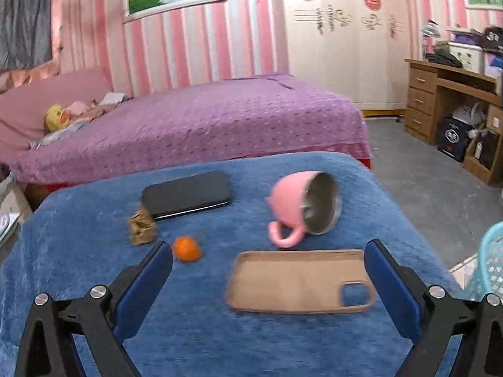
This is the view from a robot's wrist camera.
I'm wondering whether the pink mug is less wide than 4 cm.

No

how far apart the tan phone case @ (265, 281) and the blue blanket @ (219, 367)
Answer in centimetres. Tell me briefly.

Straight line: 10.5 cm.

